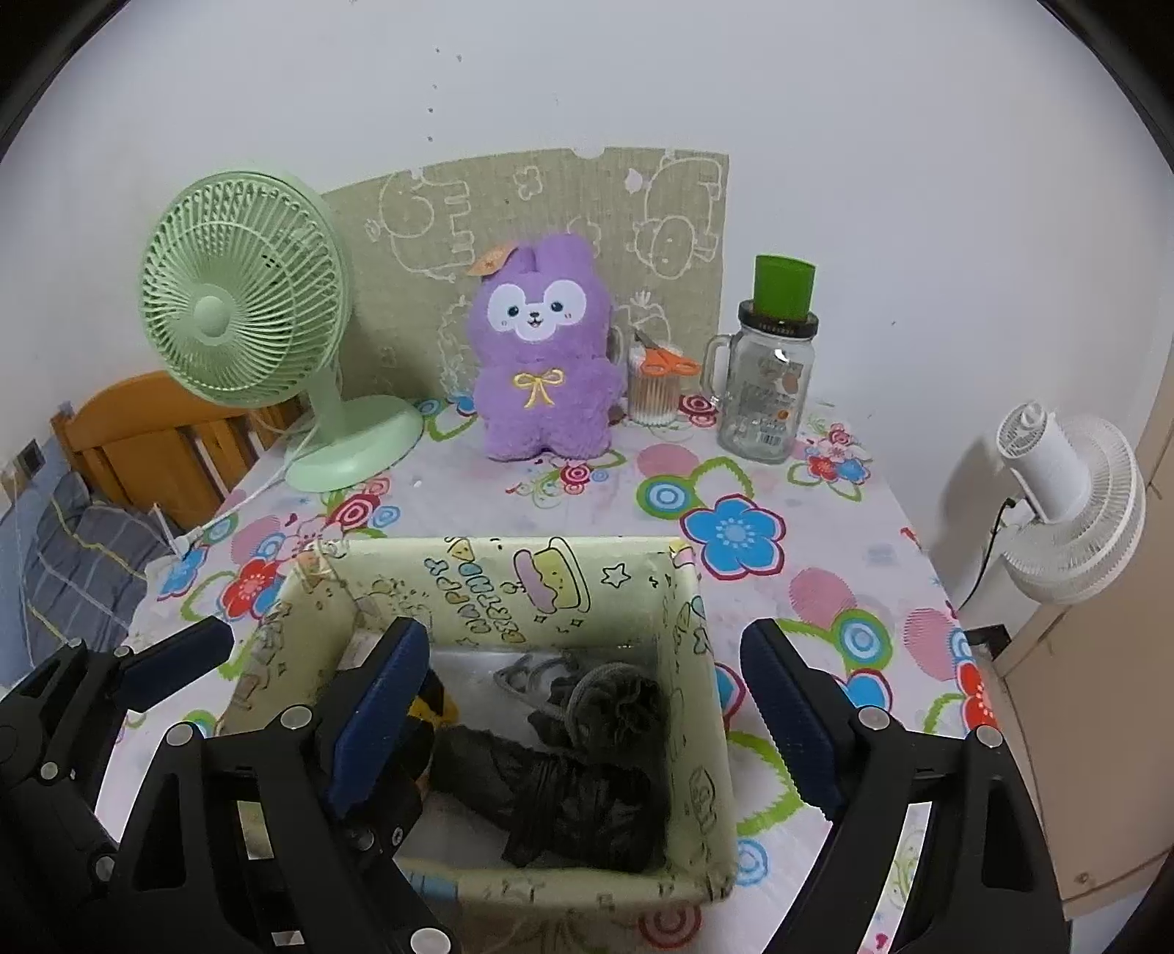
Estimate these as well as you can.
Before I do anything, I need to know how wide the purple plush rabbit at x=538, y=353 is. (Unit: cm) A rough figure will do. Answer in a sentence. Measured across, the purple plush rabbit at x=538, y=353 comes to 12 cm.
The yellow paper-covered box at x=513, y=579 and the grey drawstring pouch at x=616, y=704: which of them is farther from the lens? Answer in a sentence. Given the yellow paper-covered box at x=513, y=579 and the grey drawstring pouch at x=616, y=704, the farther one from the lens is the yellow paper-covered box.
How far is the grey drawstring pouch at x=616, y=704 located from the black crumpled cloth at x=557, y=800 in cm? A rough figure will do. Answer in a sentence. Taking depth into account, the grey drawstring pouch at x=616, y=704 and the black crumpled cloth at x=557, y=800 are 5 cm apart.
How far is the purple plush rabbit at x=538, y=353 from me, looking through this camera in cm? A rough figure will do. Answer in a sentence. From where the picture was taken, the purple plush rabbit at x=538, y=353 is about 38 cm away.
